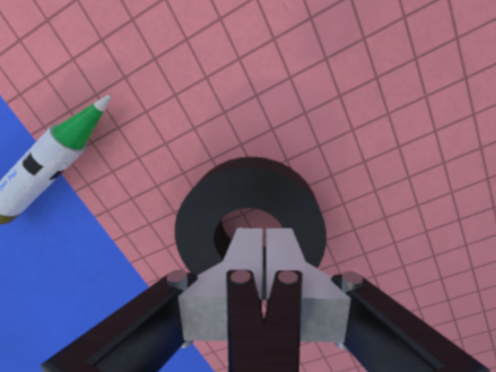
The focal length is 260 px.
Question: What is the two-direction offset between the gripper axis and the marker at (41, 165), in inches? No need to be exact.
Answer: 4 in to the left, 1 in up

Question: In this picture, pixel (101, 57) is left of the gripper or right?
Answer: left

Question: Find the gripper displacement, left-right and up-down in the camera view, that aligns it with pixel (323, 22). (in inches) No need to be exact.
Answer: 1 in to the right, 3 in up

